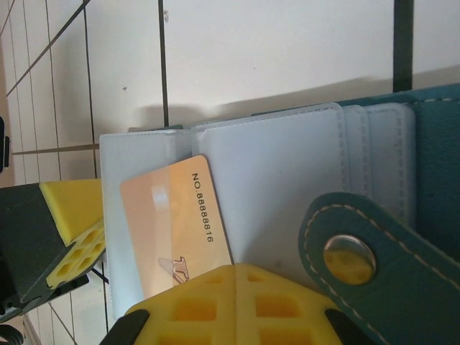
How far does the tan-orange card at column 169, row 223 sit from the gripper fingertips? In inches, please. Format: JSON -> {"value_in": 1.4}
